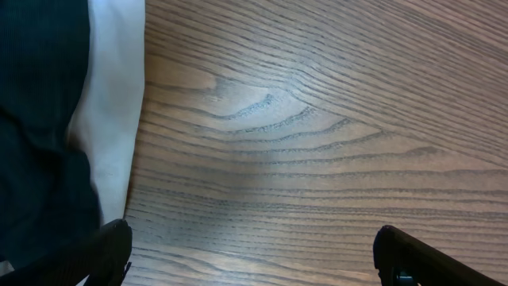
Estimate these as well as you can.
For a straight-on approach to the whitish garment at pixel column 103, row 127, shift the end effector 8.2 centimeters left and 1.8 centimeters up.
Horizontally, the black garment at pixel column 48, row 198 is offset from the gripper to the left.
